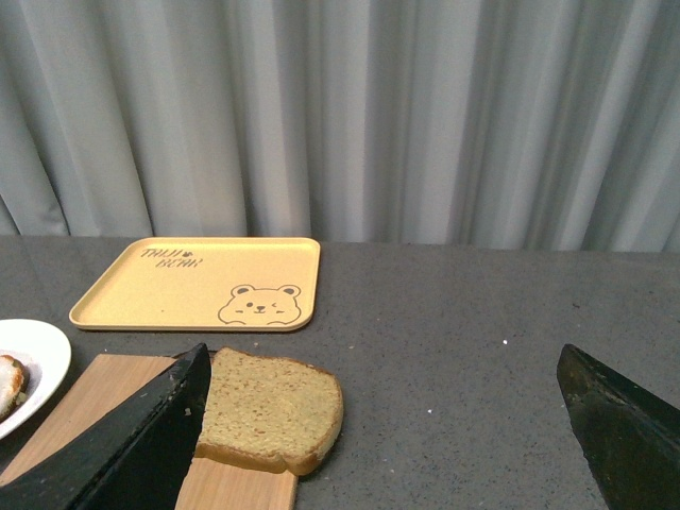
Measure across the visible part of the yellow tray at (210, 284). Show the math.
Physical size ≈ 31.6 cm
Edges: (95, 284), (316, 284)
Apparent size = 316 − 95 = 221 px
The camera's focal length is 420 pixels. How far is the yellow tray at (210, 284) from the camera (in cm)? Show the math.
Depth = focal length × physical size ÷ apparent size = 420 × 31.6 ÷ 221 = 60.1 cm
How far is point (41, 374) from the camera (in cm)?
43.0
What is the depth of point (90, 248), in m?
0.722
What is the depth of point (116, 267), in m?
0.650
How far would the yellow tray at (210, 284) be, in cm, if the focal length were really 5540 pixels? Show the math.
Depth = focal length × physical size ÷ apparent size = 5540 × 31.6 ÷ 221 = 792.1 cm
